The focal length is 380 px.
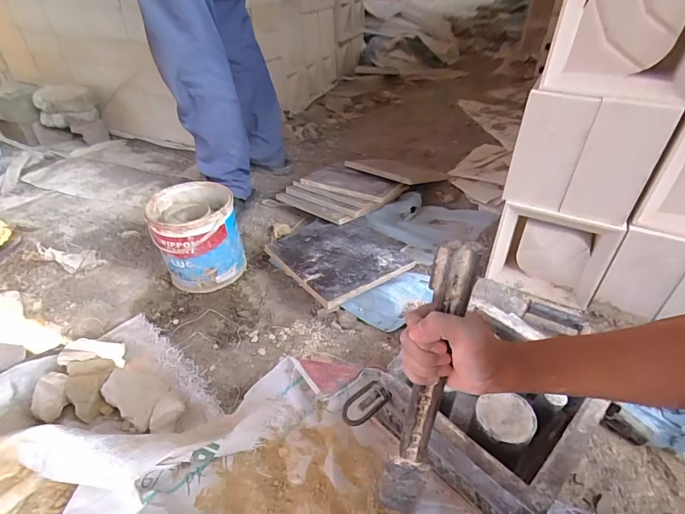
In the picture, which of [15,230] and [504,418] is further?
[15,230]

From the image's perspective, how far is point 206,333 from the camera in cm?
77.0

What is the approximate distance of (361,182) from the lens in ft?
3.614

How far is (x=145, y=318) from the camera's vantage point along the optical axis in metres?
0.796

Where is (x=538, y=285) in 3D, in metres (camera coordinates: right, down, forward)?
(0.418, 0.062, 0.819)

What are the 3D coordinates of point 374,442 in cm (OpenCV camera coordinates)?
(5.0, 29.2, 60.5)

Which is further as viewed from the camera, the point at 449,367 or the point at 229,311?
the point at 229,311

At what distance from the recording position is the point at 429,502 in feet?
1.755

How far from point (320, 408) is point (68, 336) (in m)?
0.528

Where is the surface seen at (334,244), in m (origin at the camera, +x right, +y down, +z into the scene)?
(-0.019, -0.031, 0.924)

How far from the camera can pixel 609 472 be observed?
0.563 meters

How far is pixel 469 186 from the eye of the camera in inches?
47.81

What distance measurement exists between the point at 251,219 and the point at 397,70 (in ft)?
5.444

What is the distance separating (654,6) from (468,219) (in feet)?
1.952

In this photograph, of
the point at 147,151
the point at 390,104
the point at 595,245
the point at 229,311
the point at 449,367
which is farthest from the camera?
the point at 390,104

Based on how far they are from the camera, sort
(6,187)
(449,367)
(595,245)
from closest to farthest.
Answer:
(449,367), (595,245), (6,187)

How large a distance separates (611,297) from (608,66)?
0.418 meters

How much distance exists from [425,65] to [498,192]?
1.557 meters

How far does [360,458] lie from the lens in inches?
22.93

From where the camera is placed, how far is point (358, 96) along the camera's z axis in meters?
1.885

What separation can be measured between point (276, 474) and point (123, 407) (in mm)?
264

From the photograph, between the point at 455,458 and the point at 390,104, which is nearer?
the point at 455,458

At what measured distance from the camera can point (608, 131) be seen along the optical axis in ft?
1.957
